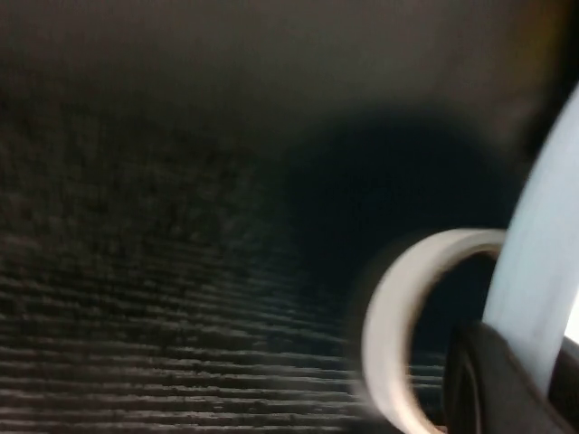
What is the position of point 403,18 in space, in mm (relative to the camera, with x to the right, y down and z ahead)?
(50, -88, 234)

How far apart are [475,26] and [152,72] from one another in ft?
0.48

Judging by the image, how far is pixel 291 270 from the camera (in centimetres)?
22.0

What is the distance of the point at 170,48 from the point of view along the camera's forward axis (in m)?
0.20

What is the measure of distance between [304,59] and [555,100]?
0.13 metres

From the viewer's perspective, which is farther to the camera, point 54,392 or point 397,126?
point 397,126

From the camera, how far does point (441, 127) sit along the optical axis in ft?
0.80

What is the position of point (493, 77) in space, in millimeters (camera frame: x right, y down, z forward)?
(95, -67, 252)

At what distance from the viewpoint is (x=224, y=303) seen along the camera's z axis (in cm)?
20.9

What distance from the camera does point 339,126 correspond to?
0.23 metres

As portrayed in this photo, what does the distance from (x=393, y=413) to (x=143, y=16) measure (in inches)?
7.08

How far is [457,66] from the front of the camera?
24.4cm

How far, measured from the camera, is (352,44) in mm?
229

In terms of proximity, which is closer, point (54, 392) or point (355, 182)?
point (54, 392)

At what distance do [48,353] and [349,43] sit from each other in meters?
0.17

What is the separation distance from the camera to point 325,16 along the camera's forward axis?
225 mm

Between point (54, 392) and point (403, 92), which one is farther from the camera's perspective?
point (403, 92)

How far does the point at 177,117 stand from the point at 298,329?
9.6 centimetres

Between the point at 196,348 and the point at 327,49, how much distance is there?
13.0 cm

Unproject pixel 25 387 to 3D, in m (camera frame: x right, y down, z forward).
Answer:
(-0.086, 0.054, 0.181)

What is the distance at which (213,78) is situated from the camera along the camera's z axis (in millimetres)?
207
